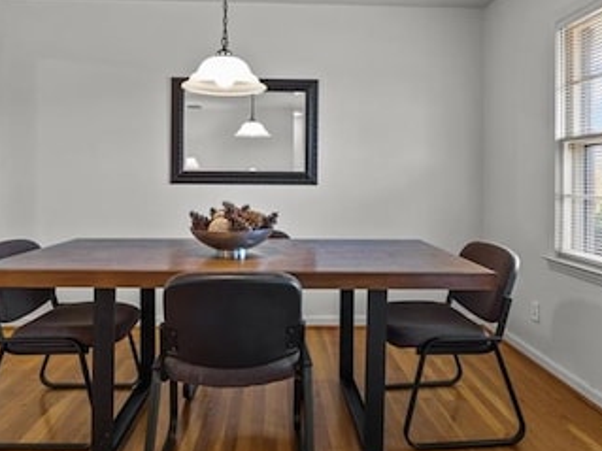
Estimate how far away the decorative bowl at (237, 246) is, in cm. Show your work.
Endpoints: (191, 233), (272, 231)
True size ~ 35.0 cm
Size in the image = sqrt((272 - 191)**2 + (233 - 231)**2) = 81 px
Focal length ~ 530 px
Distance = focal length * true size / size in the image = 530 * 35.0 / 81 = 229.0 cm
